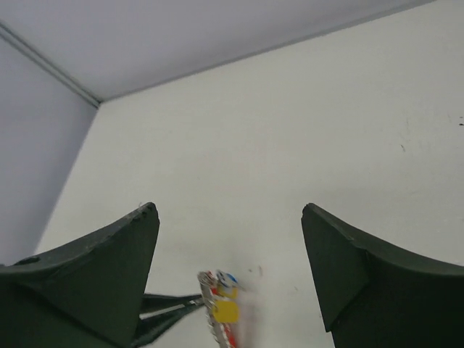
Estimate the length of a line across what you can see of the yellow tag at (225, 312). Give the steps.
Physical span ~ 2.1 cm
Opposite edges: (225, 301), (225, 322)
Span in pixels = 322 - 301 = 21 px
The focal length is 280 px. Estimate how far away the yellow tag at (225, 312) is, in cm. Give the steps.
Distance from the camera = focal length * physical span / span in pixels = 280 * 2.1 / 21 = 28.0 cm
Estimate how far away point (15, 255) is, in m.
0.715
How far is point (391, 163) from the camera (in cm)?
38.9
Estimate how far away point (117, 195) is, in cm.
64.8
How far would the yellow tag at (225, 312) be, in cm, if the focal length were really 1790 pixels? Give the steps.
Distance from the camera = focal length * physical span / span in pixels = 1790 * 2.1 / 21 = 179.0 cm
